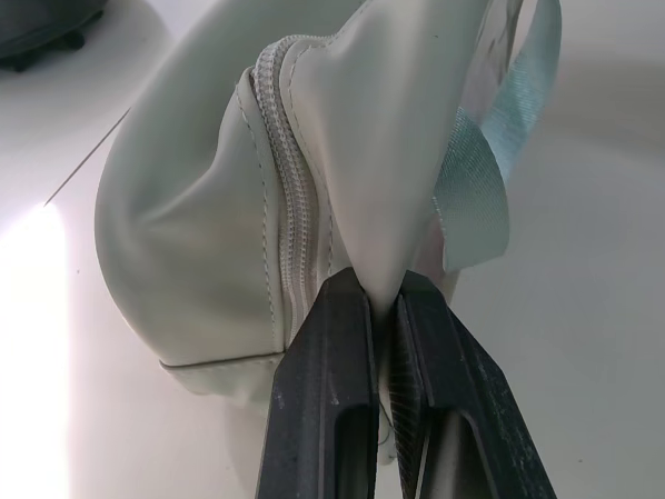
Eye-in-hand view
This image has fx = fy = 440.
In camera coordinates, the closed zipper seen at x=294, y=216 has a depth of 10cm.
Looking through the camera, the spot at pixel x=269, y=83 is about 9cm away.
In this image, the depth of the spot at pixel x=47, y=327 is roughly 23cm.
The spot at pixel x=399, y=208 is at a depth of 8cm.
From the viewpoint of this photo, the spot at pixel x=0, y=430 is 20cm away.
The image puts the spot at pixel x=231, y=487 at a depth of 18cm.
